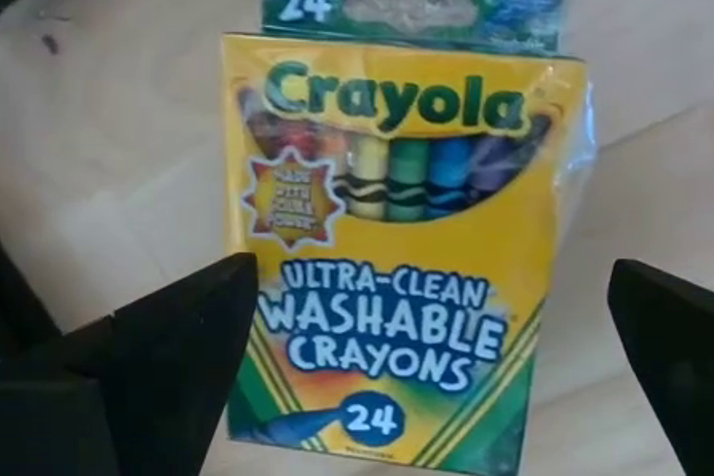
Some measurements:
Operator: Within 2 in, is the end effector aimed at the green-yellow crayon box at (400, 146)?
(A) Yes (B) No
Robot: A
